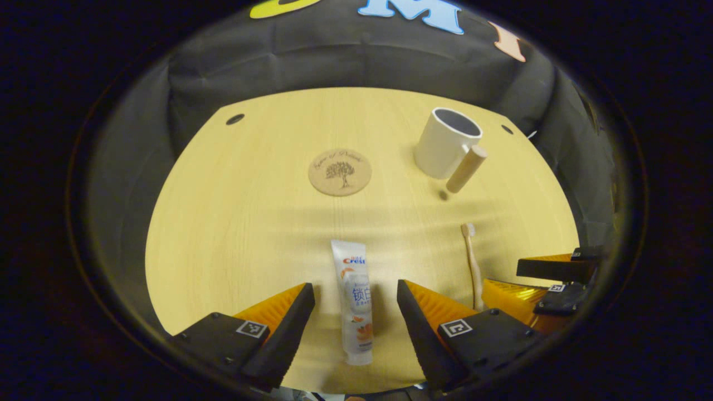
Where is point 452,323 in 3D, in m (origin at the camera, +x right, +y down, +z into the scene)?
(0.052, 0.074, 0.065)

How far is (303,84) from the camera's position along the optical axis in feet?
1.77

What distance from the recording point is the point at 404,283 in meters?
0.14

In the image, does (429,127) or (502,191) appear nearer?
(429,127)

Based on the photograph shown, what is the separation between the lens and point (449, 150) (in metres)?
0.23

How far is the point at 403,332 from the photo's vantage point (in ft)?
0.53

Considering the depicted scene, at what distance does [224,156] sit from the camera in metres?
0.32

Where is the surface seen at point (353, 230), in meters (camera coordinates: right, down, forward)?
(-0.004, 0.040, 0.238)

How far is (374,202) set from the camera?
26.4cm

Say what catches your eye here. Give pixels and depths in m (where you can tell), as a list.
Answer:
- white cup [445,142]: 0.224 m
- wooden desk [234,234]: 0.222 m
- flat toothpaste [354,301]
- round coaster [340,172]: 0.287 m

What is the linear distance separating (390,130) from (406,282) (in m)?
0.36

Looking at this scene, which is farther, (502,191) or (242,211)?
(502,191)

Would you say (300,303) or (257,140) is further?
(257,140)

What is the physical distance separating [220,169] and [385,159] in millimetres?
350

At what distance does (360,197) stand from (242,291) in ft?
0.77

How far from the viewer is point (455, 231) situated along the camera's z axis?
0.793 feet

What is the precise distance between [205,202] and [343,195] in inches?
10.56

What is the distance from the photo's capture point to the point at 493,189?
29.2 centimetres
